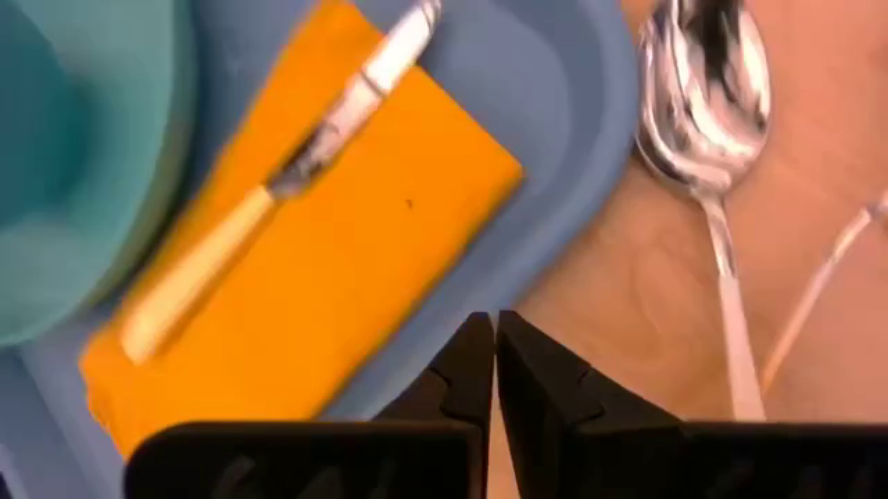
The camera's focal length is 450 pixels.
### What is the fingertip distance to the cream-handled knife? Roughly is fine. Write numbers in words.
nineteen centimetres

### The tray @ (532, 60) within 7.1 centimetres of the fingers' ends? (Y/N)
N

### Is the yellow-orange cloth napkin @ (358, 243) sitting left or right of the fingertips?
left

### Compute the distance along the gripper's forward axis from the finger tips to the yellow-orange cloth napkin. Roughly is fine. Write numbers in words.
nine centimetres

